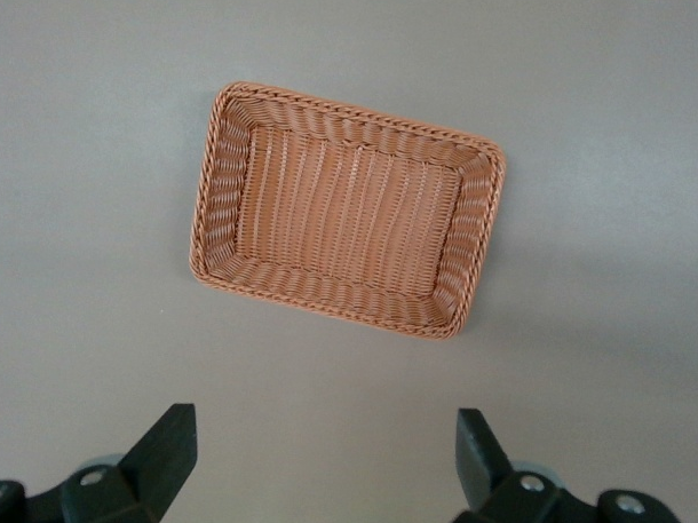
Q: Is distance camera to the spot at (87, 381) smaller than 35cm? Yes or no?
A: No.
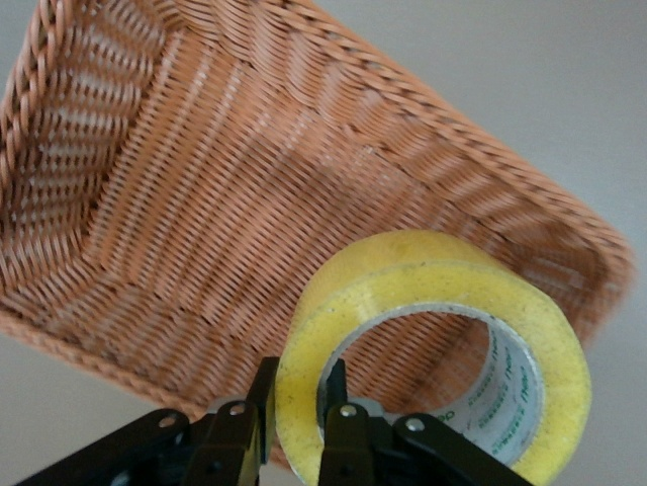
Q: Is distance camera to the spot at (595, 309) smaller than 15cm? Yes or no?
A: No.
